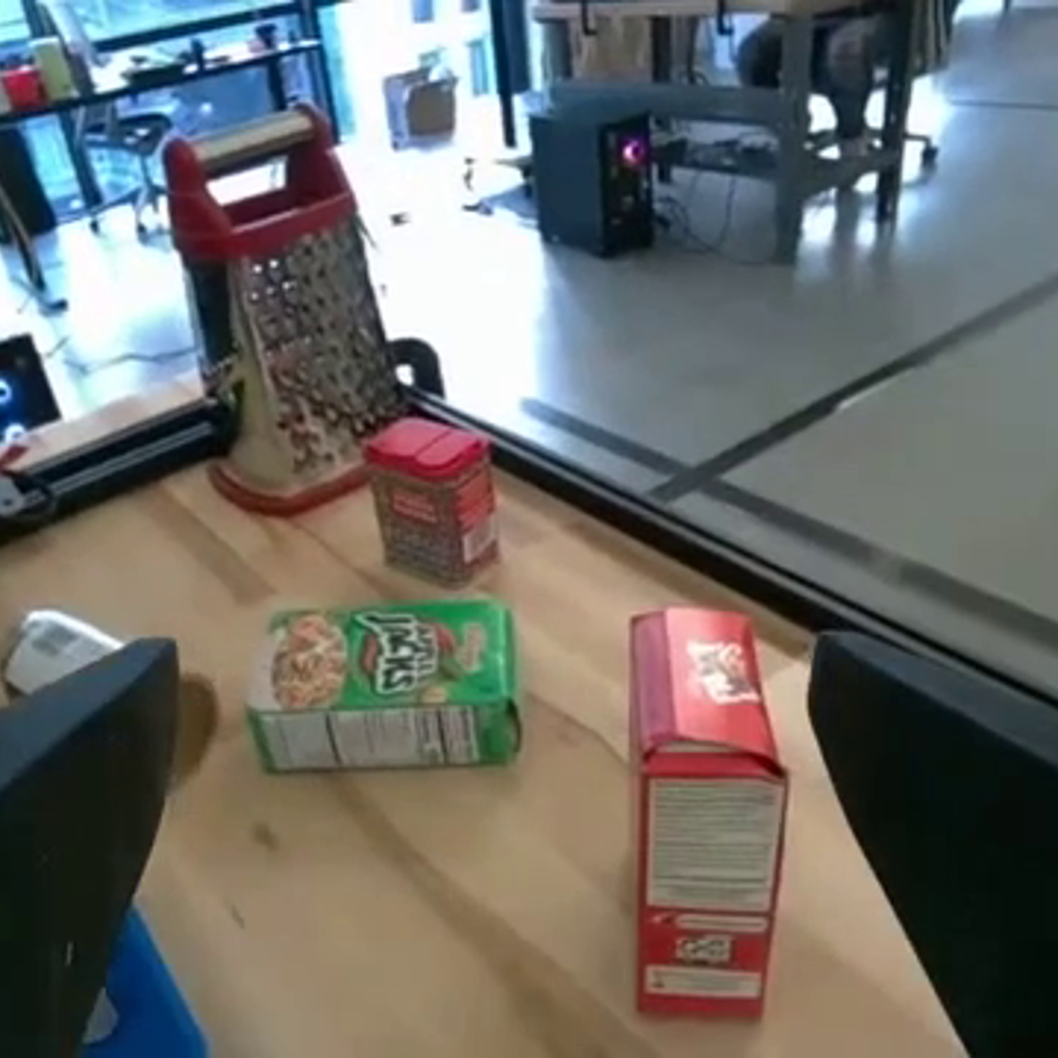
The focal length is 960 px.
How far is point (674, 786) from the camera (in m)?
0.28
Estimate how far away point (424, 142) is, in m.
4.86
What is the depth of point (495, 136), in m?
4.71
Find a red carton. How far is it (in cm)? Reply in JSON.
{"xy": [712, 780], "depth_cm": 27.2}
